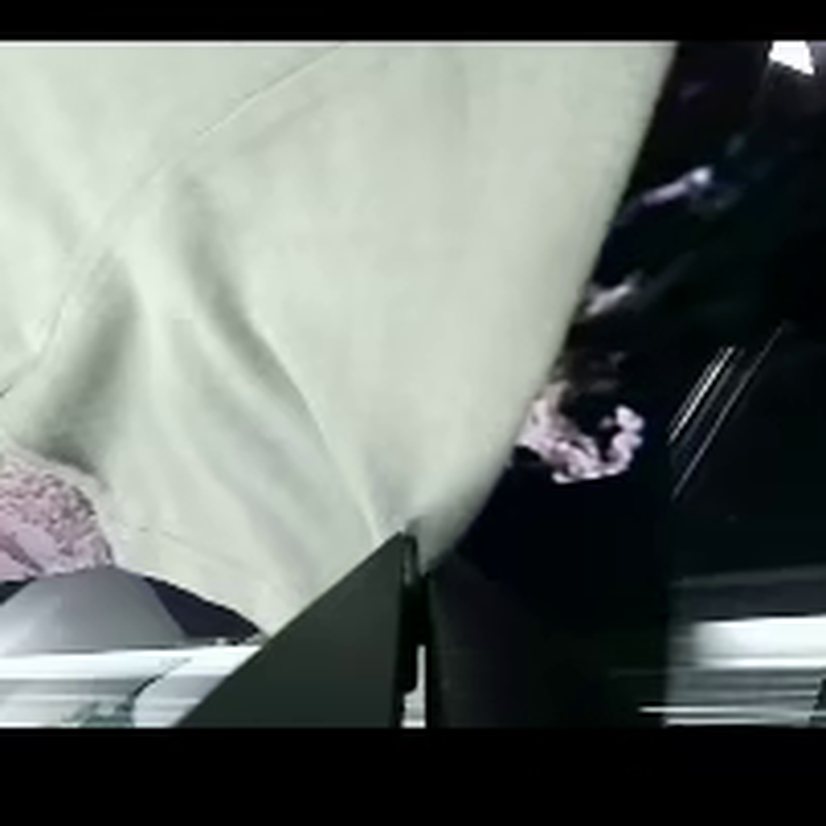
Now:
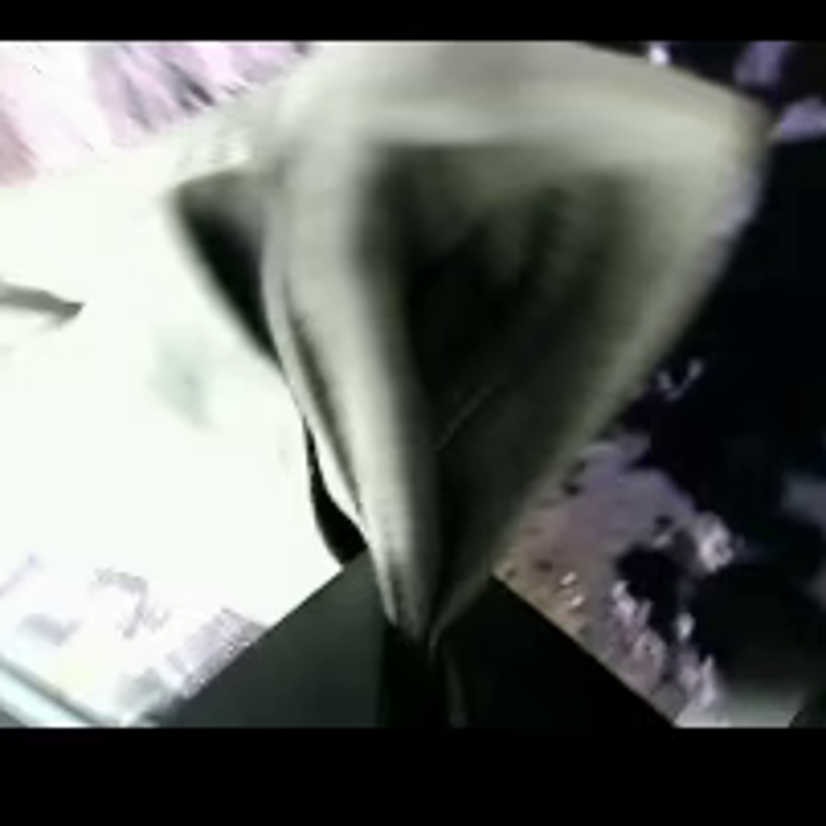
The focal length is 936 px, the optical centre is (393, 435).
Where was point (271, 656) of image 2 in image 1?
on the gripper
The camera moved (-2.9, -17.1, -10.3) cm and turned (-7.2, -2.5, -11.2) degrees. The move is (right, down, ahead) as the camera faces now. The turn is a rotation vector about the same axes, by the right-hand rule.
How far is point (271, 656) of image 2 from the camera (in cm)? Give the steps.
Same point in image 1: it moves with the camera, so can't triangulate
Estimated depth ≈ 13.7 cm
